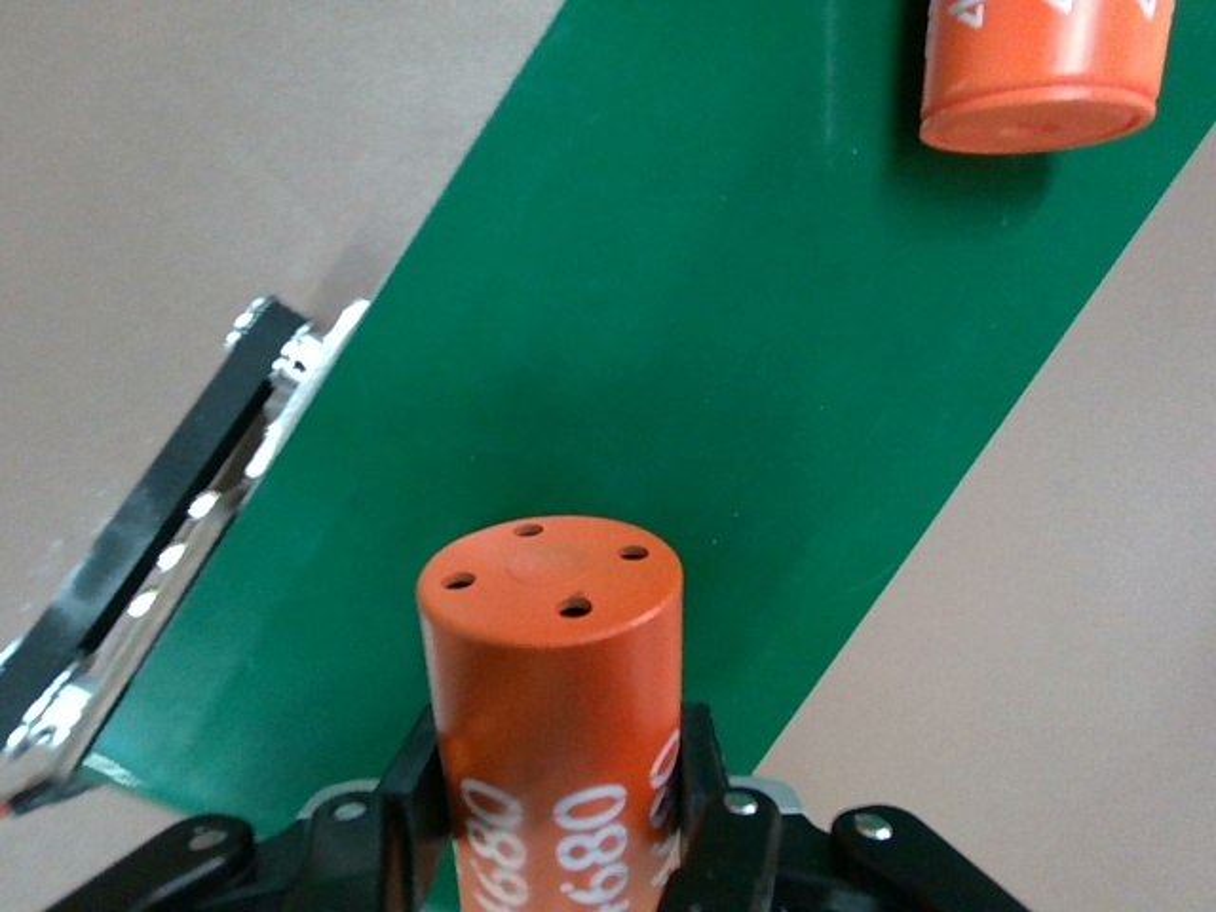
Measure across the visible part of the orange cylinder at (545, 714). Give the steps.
True size: about 4.1 cm
Edges: (436, 714), (679, 714)
Size in the image = 679 - 436 = 243 px
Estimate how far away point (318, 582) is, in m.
0.172
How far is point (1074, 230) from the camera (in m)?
0.183
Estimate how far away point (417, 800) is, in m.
0.126
